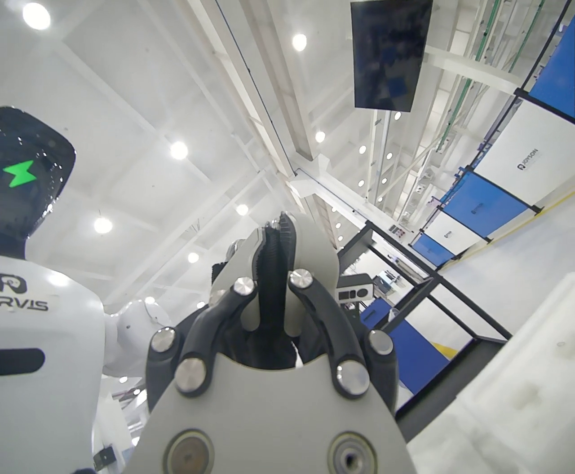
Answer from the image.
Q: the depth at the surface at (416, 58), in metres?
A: About 2.544 metres.
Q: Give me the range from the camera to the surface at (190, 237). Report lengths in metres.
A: About 4.925 metres.
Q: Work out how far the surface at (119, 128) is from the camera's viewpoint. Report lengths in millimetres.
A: About 3076 millimetres.
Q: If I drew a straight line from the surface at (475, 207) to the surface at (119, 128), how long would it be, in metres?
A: About 5.646 metres.
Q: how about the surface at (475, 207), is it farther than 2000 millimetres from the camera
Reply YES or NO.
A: YES.
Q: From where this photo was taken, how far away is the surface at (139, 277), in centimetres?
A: About 468.7 centimetres.
